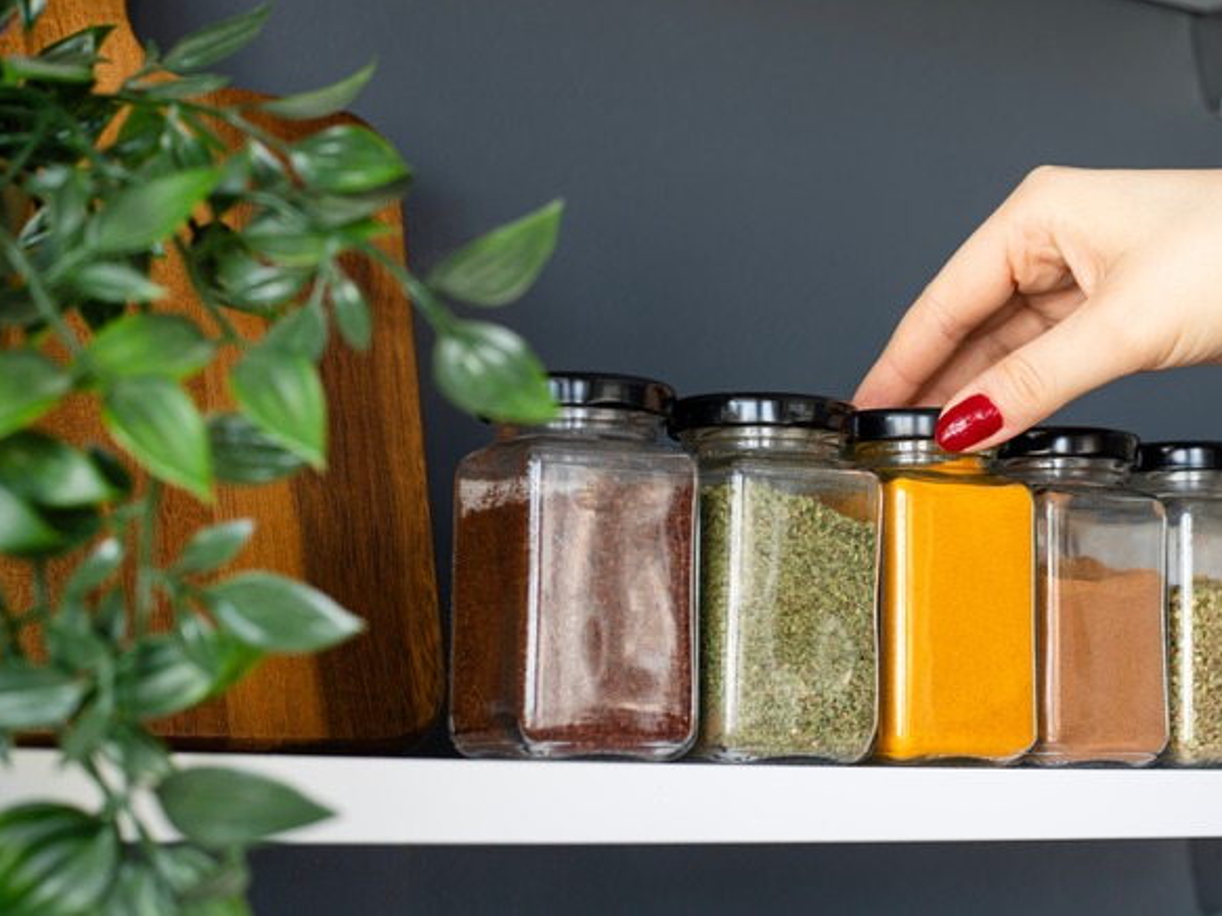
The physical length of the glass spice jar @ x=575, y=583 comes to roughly 9.6 cm.
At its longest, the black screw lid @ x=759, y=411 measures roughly 4.7 cm.
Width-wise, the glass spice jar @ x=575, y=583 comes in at 5.9 cm.
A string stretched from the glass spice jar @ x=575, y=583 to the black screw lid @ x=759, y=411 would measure 7.2 cm.
